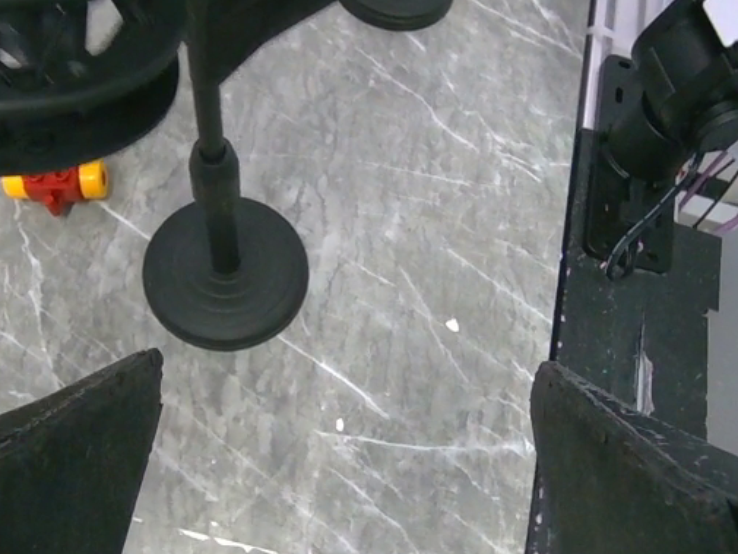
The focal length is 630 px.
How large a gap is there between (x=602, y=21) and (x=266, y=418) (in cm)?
46.4

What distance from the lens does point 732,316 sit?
1.572 feet

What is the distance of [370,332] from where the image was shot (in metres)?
0.435

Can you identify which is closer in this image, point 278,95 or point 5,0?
point 5,0

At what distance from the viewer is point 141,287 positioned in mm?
424

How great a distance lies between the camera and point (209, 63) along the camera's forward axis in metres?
0.216

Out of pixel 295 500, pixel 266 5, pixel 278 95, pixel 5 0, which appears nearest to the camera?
pixel 5 0

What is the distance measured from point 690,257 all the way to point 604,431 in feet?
1.474

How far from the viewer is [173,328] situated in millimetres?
408

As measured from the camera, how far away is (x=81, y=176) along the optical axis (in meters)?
0.422

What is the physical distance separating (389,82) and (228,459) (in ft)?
1.049

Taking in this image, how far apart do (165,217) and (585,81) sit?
0.372m

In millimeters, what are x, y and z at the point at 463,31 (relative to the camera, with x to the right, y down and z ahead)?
(83, -213, 554)

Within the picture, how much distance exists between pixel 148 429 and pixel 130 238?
32.2cm

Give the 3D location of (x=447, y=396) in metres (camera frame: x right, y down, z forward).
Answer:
(0.053, 0.082, 0.427)

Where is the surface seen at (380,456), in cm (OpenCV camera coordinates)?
(0.7, 11.6, 40.5)

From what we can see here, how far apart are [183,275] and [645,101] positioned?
0.349 meters

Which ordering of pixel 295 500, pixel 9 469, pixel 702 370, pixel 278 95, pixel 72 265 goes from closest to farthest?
pixel 9 469, pixel 295 500, pixel 72 265, pixel 702 370, pixel 278 95

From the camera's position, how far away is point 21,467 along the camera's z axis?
8.9cm

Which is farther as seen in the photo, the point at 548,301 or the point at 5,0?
the point at 548,301

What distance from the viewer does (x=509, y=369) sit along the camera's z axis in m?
0.441

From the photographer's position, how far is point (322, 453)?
1.311 feet

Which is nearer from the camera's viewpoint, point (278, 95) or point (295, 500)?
point (295, 500)
